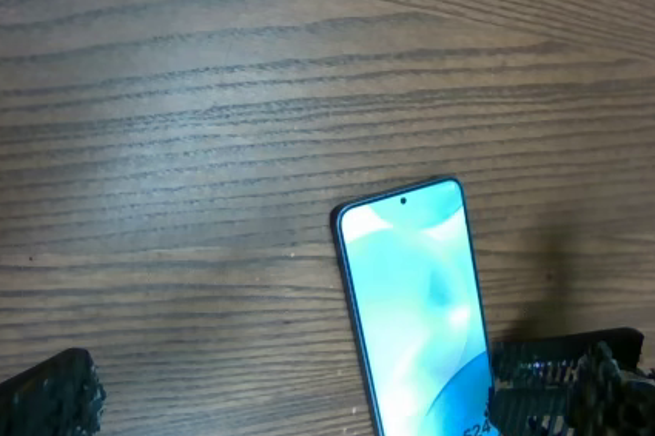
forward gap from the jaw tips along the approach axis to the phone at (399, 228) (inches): 6
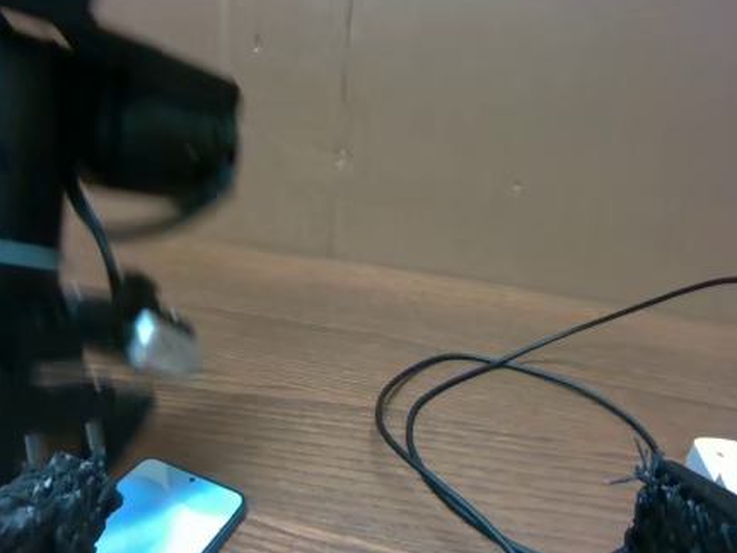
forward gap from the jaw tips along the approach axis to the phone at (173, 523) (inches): 5
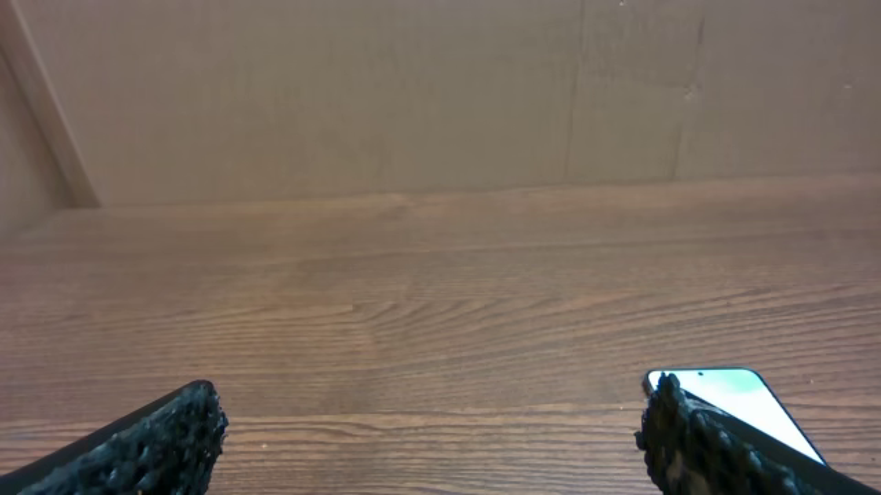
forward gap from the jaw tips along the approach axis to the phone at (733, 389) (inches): 6
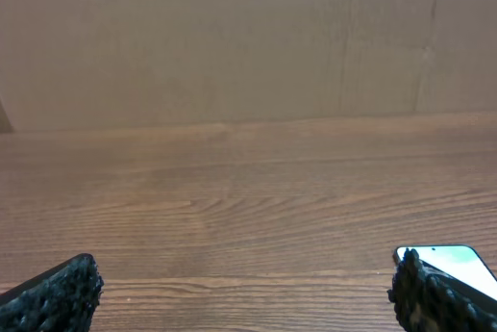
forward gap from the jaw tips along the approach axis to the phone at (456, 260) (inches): 6
